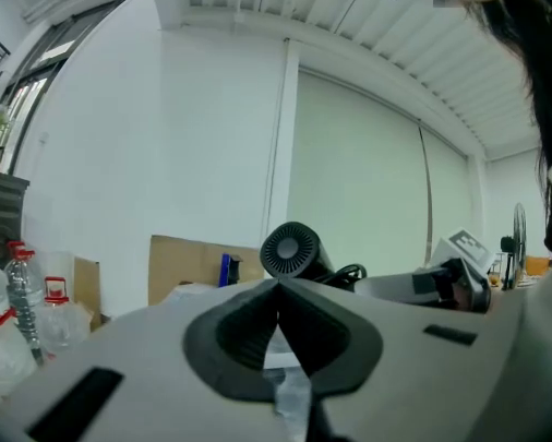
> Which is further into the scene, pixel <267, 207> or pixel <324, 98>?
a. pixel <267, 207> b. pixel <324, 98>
b
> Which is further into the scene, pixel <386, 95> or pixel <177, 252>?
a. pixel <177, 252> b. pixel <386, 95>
b
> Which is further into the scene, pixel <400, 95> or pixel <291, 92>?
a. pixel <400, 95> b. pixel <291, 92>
a
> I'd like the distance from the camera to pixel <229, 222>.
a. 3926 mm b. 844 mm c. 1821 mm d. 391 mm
b
